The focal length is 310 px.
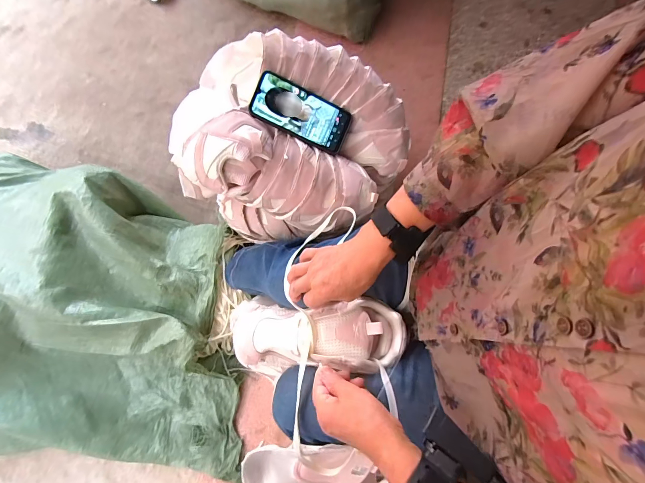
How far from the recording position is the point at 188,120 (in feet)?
1.973

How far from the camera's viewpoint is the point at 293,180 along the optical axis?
510 mm

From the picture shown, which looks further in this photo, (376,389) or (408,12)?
(408,12)

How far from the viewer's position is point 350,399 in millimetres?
332

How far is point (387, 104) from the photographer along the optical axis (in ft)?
1.859

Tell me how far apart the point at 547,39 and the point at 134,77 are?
4.656 feet

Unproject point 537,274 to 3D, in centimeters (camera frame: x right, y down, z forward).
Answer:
(15.0, 2.3, 22.0)

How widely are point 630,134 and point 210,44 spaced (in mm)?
1258

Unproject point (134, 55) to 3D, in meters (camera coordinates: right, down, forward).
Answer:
(-0.670, -0.663, 1.119)

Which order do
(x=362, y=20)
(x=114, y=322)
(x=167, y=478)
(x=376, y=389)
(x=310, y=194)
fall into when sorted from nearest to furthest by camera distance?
(x=376, y=389), (x=310, y=194), (x=114, y=322), (x=167, y=478), (x=362, y=20)

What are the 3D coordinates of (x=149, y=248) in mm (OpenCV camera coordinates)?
(-426, 17, 772)

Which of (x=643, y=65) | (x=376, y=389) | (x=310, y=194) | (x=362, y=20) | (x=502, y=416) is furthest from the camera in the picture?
(x=362, y=20)

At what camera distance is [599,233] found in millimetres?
182

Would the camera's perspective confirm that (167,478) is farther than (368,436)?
Yes

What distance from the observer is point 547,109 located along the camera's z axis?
0.773ft

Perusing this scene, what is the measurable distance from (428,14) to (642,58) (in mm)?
1216

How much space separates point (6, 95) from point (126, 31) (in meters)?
0.494

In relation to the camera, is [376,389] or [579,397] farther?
[376,389]

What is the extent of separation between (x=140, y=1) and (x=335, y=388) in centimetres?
151.1

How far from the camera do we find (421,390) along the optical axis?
0.412m

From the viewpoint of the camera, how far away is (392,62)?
1.036 meters

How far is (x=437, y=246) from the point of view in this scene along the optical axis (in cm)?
40.1

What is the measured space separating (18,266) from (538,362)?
35.95 inches
